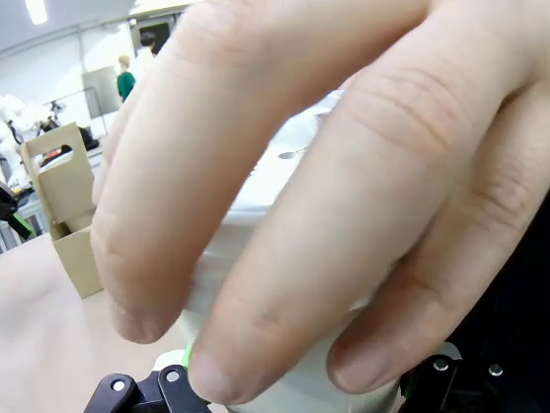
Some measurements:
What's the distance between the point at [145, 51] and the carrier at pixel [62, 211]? Around 13.1 ft
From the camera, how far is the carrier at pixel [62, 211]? Around 1.6 ft
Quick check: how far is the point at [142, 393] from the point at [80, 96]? Around 21.3 ft
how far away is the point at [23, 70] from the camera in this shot Around 15.3 ft
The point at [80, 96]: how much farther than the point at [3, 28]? Around 6.3 ft
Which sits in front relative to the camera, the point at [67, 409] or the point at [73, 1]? The point at [67, 409]
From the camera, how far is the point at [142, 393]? Around 0.3 ft
